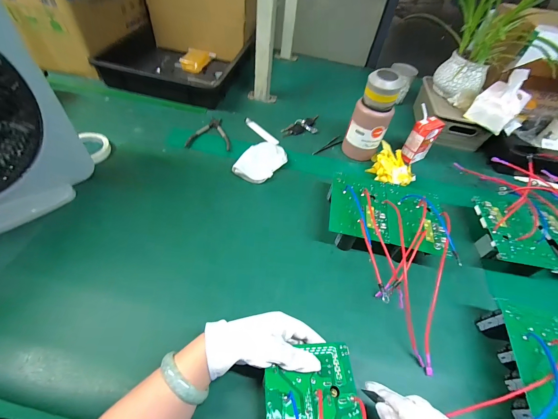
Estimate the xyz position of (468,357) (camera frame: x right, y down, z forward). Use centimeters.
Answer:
(29.8, 23.2, 41.5)

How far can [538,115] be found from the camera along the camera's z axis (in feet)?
2.671

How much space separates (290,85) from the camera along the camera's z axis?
2.981 ft

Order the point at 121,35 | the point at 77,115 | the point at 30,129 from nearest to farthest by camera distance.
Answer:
the point at 30,129 < the point at 77,115 < the point at 121,35

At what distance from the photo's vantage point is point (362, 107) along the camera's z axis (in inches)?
23.81

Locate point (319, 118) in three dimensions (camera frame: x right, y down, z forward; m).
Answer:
(0.120, -0.270, 0.783)

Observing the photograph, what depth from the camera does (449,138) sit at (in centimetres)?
73.3

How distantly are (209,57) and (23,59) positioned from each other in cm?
63.9

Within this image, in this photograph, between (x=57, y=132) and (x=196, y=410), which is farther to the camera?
(x=57, y=132)

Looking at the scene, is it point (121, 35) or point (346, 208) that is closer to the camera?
point (346, 208)

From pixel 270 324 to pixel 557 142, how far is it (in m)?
0.931

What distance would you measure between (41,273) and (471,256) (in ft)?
2.486

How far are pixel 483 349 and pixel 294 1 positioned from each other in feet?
3.507

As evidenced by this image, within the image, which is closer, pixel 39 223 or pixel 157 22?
pixel 39 223

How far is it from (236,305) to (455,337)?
362 mm

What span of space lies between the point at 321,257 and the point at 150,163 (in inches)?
16.75

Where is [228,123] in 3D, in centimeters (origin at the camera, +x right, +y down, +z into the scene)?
(-13.7, -23.5, 72.3)

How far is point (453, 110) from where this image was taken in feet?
2.338

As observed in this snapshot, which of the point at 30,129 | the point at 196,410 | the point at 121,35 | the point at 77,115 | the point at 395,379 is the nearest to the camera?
the point at 196,410

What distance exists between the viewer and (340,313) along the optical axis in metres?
0.442

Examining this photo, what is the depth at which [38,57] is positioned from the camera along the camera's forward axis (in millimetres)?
735

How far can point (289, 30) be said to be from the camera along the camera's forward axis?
3.125ft

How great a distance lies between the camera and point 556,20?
0.869m
